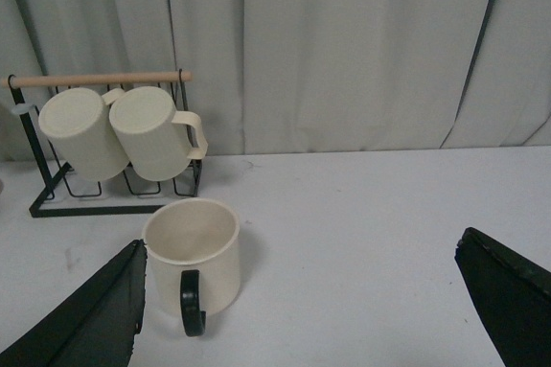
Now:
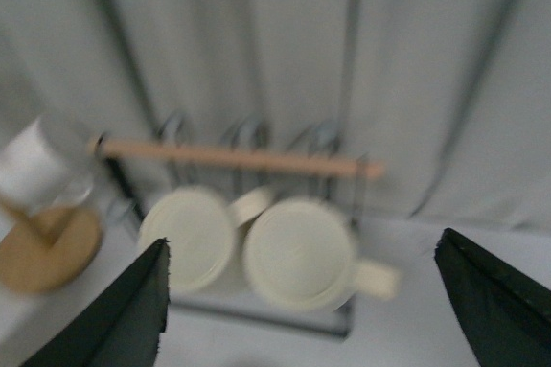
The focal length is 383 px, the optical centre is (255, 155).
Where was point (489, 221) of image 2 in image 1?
[289, 149]
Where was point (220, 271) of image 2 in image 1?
[93, 123]
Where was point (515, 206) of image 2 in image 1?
[296, 129]
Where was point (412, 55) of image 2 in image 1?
[202, 13]
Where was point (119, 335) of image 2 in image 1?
on the gripper
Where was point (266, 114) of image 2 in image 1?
[128, 63]
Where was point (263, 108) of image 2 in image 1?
[125, 59]
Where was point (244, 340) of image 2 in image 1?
[118, 223]
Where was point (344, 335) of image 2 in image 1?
hidden
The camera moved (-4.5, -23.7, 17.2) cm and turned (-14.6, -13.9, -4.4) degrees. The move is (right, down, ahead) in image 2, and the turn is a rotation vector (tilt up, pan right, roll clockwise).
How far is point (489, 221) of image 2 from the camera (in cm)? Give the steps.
Match in image 1: (289, 149)
Lens distortion: small
Without the rotation = (289, 149) rotated by (14.6, 13.9, 4.4) degrees = (395, 52)
Shift in y = 52 - 221 = -169 px
Pixels from centre = 52 - 155 = -103 px
Depth = (focal length × move down - pixels from centre × move ahead) / shift = (383 × (-23.7) - (-103) × 17.2) / (-169) = (-9077.1 - (-1771.6)) / (-169) = -7305.5 / (-169) = 43.2 cm
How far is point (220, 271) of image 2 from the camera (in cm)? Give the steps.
Match in image 1: (93, 123)
Lens distortion: small
Without the rotation = (93, 123) rotated by (14.6, 13.9, 4.4) degrees = (195, 17)
Shift in y = 17 - 271 = -254 px
Pixels from centre = 17 - 155 = -138 px
Depth = (focal length × move down - pixels from centre × move ahead) / shift = (383 × (-23.7) - (-138) × 17.2) / (-254) = (-9077.1 - (-2373.6)) / (-254) = -6703.5 / (-254) = 26.4 cm
